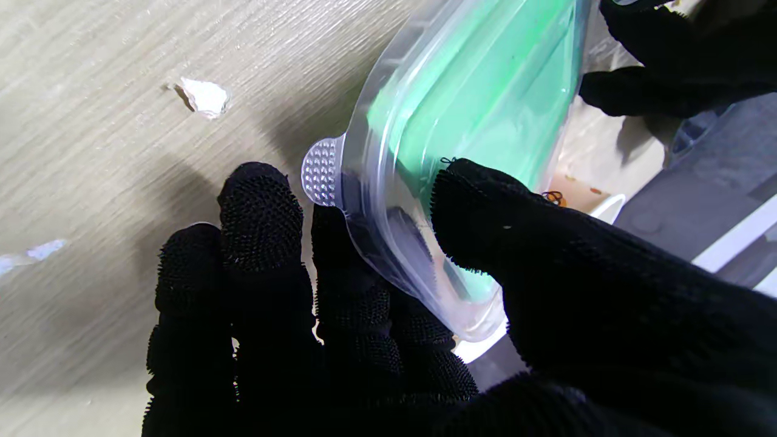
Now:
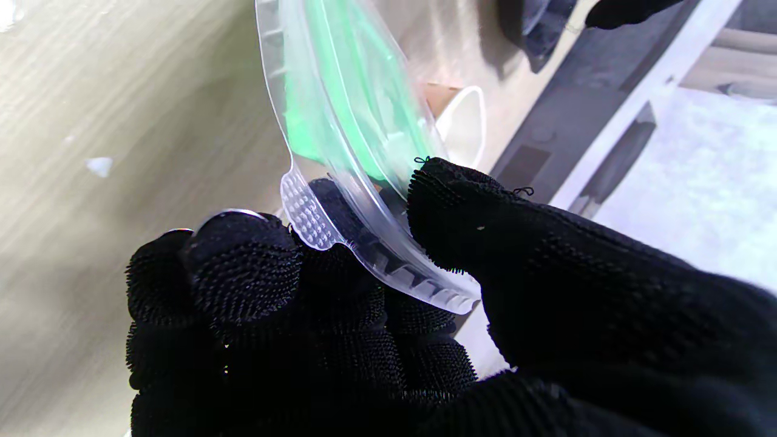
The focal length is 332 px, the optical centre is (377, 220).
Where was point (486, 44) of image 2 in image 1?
[625, 132]
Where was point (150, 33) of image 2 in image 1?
[347, 124]
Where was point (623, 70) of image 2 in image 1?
[757, 173]
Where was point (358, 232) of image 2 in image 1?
moved
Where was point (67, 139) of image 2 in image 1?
hidden
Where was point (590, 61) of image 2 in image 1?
[719, 154]
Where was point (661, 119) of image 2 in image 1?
out of view
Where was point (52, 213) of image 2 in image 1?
hidden
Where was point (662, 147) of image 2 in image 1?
out of view
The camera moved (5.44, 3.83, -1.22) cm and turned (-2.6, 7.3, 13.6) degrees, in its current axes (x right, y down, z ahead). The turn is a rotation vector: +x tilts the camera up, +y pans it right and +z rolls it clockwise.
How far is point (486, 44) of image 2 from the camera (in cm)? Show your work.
Match in image 1: (625, 132)
Lens distortion: small
With the camera's turn undone = (625, 132) rotated by (2.6, -7.3, -13.6) degrees = (541, 75)
Shift in x = 541 - 486 = 55 px
Pixels from centre = 541 - 377 = 164 px
Depth = (focal length × move right - pixels from centre × move ahead) / shift = (332 × 5.44 - 164 × (-1.22)) / 55 = (1806.08 - (-200.08)) / 55 = 2006.16 / 55 = 36.5 cm
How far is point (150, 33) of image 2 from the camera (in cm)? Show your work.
Match in image 1: (347, 124)
Lens distortion: small
With the camera's turn undone = (347, 124) rotated by (2.6, -7.3, -13.6) degrees = (279, 120)
Shift in x = 279 - 150 = 129 px
Pixels from centre = 279 - 377 = -98 px
Depth = (focal length × move right - pixels from centre × move ahead) / shift = (332 × 5.44 - (-98) × (-1.22)) / 129 = (1806.08 - 119.56) / 129 = 1686.52 / 129 = 13.1 cm
